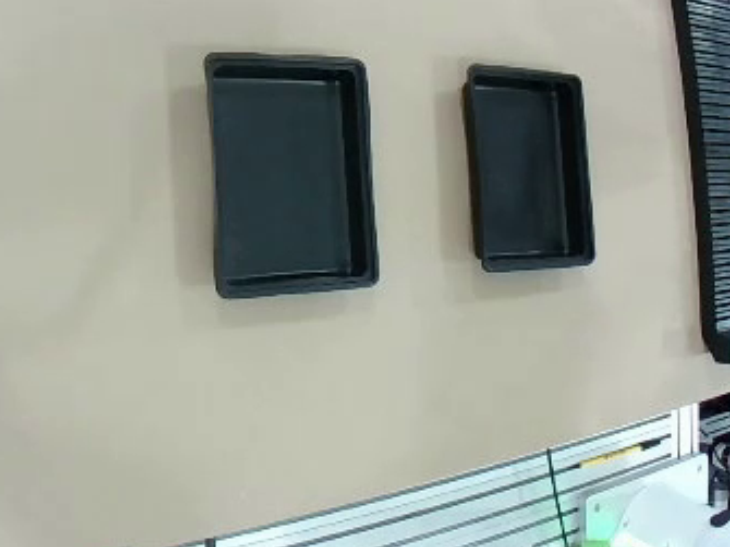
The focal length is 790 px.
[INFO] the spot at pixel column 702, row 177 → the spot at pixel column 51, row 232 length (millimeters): 696
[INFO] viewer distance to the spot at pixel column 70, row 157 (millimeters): 563
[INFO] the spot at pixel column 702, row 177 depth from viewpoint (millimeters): 851
